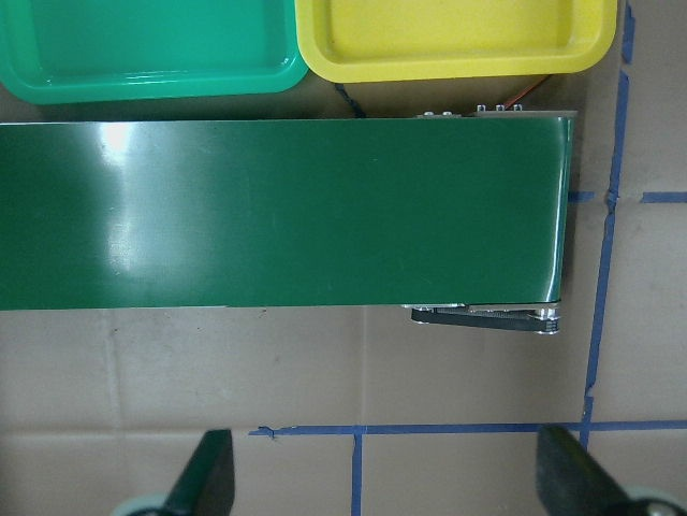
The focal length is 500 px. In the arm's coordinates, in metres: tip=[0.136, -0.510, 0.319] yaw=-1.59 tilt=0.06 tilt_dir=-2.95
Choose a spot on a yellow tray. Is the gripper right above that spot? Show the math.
Yellow tray: at (351, 40)
Going straight down, the gripper lands at: (357, 283)
Gap right in the picture: about -0.001 m
Gap up in the picture: about 0.203 m
Picture right, in the arm's axes = (cos(yaw), sin(yaw)) = (cos(-1.59), sin(-1.59)) = (-0.019, -1.000)
Picture up, in the arm's axes = (-sin(yaw), cos(yaw)) = (1.000, -0.019)
Move = gap right * picture right + gap up * picture up = -0.001 * (-0.019, -1.000) + 0.203 * (1.000, -0.019) = (0.203, -0.003) m
New position = tip + move = (0.136, -0.510) + (0.203, -0.003) = (0.339, -0.513) m
Distance to move = sqrt(0.203^2 + (-0.003)^2) = 0.203 m
Lined up (within 0.02 m)? 0.203 >= 0.02, so no
